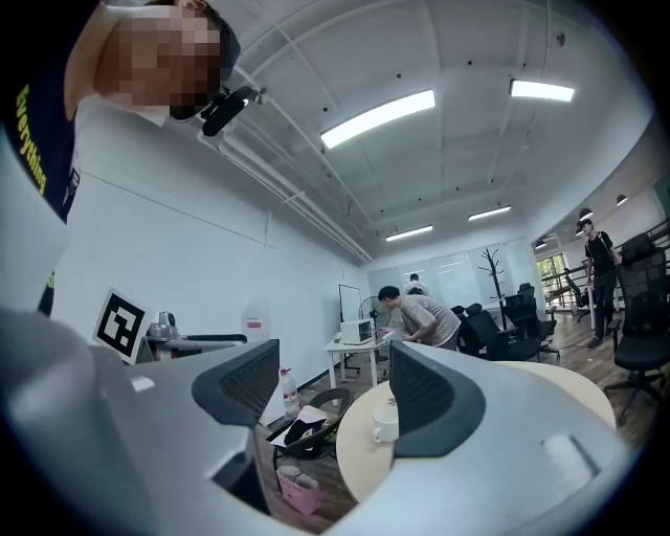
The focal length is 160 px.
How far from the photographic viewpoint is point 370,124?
1.196 metres

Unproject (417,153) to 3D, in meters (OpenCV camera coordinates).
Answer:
(1.534, -2.095, 2.402)

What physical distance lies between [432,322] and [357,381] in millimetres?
1745

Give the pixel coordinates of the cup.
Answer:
[385,422]

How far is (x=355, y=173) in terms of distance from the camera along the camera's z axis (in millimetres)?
2896

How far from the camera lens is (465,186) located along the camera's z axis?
314.5 cm

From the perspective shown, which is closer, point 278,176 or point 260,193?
point 278,176

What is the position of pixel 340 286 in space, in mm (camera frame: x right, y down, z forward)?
(115, 425, 3173)

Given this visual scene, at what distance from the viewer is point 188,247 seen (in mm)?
1226

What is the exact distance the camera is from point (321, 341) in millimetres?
2731

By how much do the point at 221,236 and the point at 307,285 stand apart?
5.205 ft

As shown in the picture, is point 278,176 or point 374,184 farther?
point 374,184

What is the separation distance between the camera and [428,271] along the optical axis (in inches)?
168.20

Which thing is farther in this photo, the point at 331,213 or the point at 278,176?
the point at 331,213

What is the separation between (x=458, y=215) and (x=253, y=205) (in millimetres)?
5437

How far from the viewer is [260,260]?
6.536 ft

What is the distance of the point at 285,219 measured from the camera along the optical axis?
2581 millimetres

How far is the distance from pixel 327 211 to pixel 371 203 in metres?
1.212
